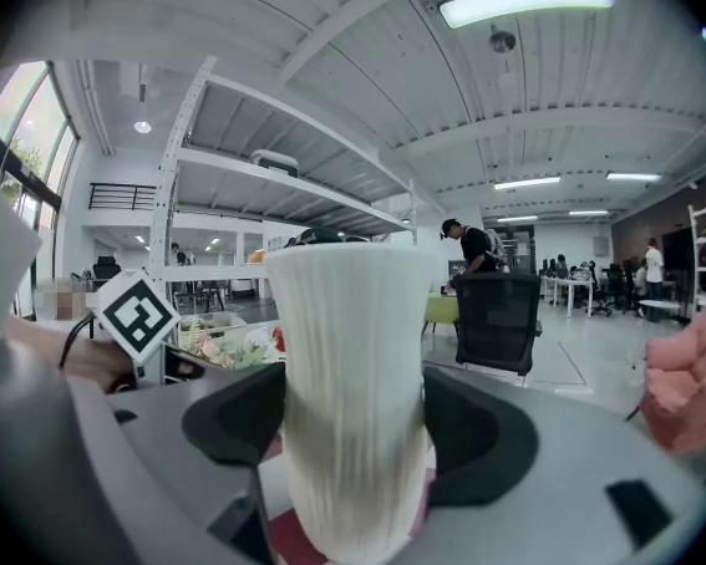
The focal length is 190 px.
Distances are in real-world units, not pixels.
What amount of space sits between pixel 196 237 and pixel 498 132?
733.9 cm

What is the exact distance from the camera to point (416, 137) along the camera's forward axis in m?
2.148

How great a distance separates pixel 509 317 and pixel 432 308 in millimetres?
1470

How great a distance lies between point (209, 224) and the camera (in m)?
4.926

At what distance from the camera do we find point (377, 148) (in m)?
2.188

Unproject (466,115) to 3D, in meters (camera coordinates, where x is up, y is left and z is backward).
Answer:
(2.014, -1.352, -1.580)

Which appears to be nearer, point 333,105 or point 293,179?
point 293,179

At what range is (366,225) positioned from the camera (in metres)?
1.690

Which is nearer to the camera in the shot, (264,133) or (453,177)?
(264,133)

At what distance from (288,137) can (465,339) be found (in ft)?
5.469

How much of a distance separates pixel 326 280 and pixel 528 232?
6551mm

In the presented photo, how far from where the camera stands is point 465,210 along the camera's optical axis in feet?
14.099

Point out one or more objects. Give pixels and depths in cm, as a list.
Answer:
- vase (348,359): 5.9 cm

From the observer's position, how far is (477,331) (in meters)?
0.994

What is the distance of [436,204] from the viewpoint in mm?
3960

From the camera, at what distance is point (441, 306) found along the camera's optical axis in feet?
7.289

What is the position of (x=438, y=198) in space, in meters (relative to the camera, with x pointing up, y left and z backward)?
(2.003, -2.041, -3.999)

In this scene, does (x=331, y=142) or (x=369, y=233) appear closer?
(x=331, y=142)
